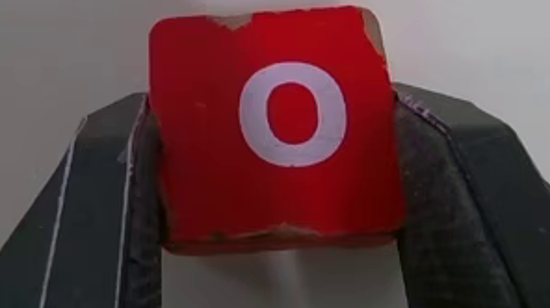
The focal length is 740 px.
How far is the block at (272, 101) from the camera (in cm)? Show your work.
True span ≈ 2.9 cm
Edge pixels: (266, 13), (281, 230)
Apparent span = √((281 − 266)² + (230 − 13)²) = 218 px
Depth = focal length × true span / apparent span = 740 × 2.9 / 218 = 9.8 cm
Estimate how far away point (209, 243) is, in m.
0.092
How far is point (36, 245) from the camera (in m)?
0.069
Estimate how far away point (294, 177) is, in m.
0.092
